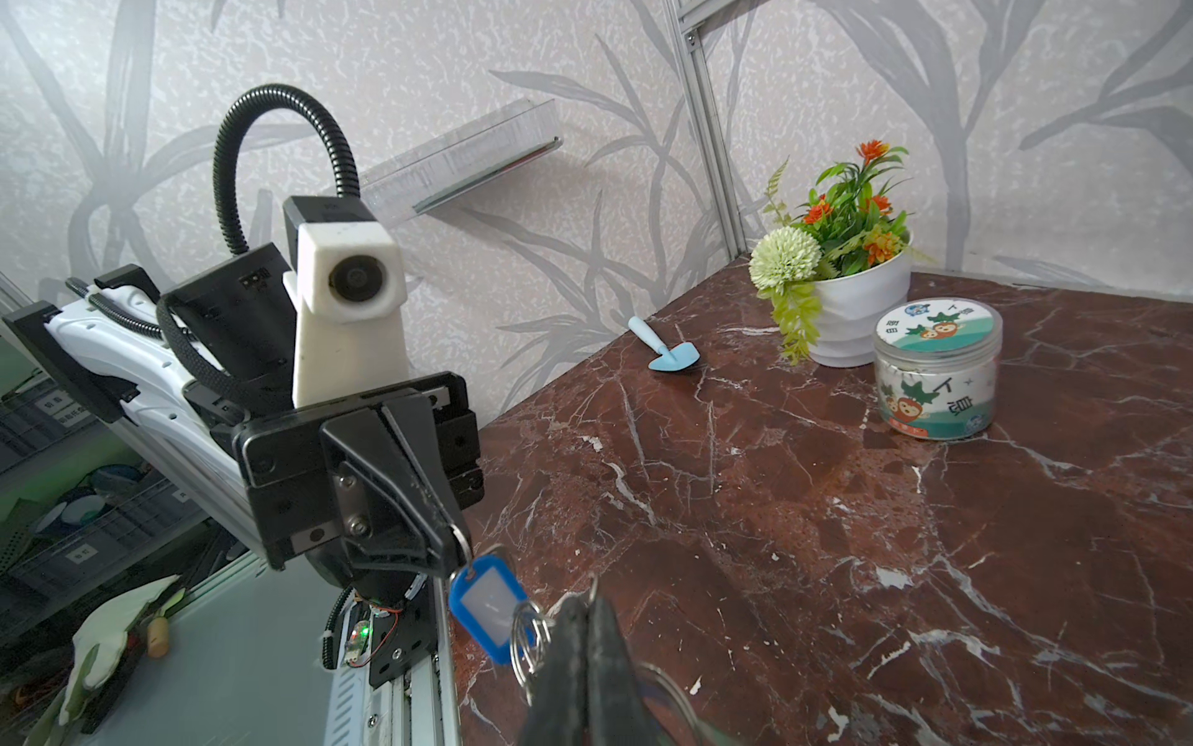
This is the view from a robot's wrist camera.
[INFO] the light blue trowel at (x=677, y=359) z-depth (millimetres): 623
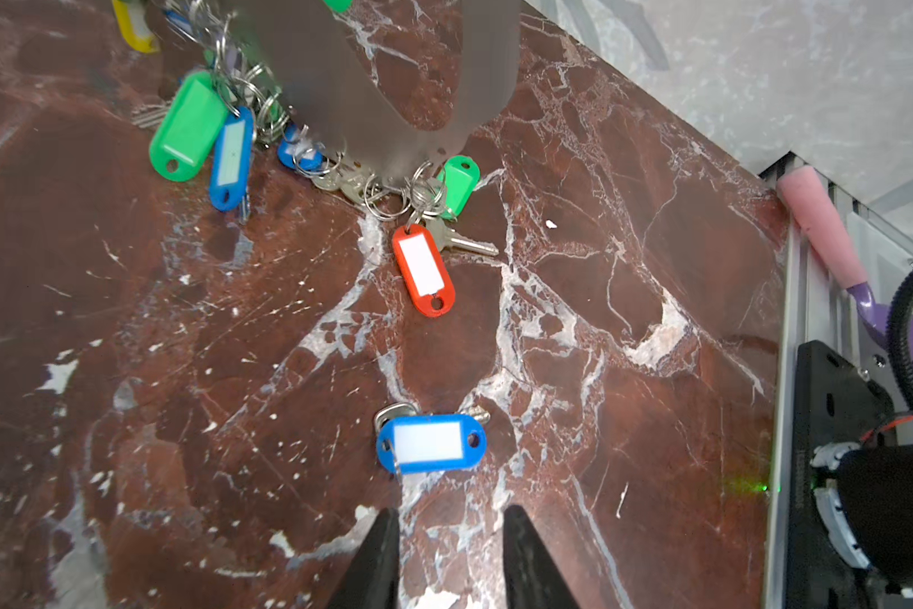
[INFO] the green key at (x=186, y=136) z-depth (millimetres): 174
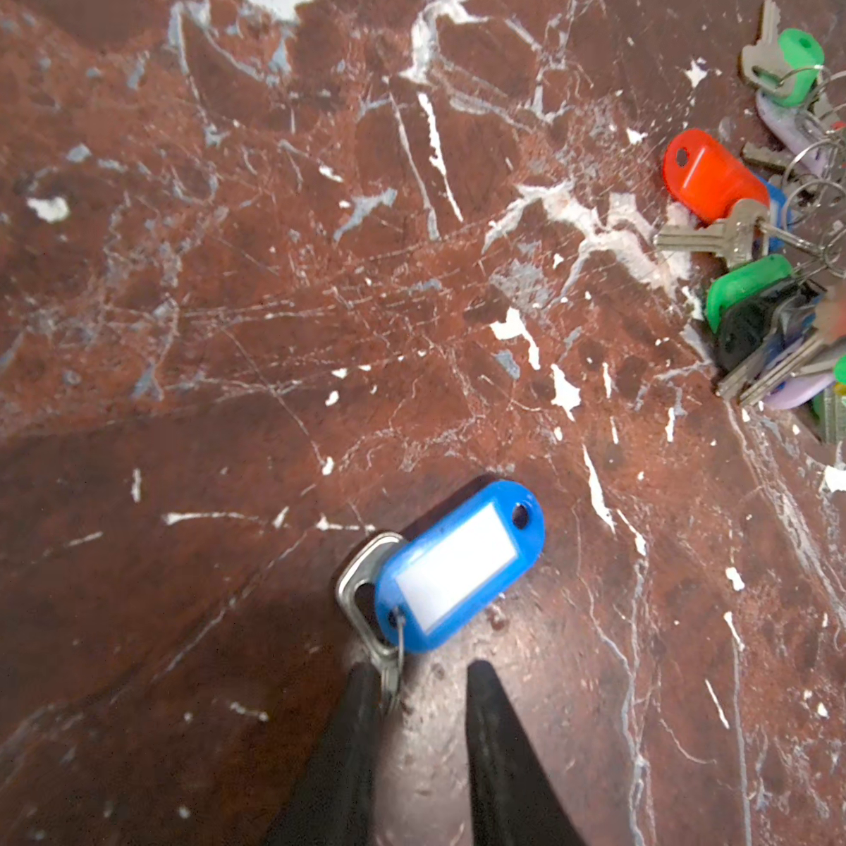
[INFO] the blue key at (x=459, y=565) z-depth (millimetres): 112
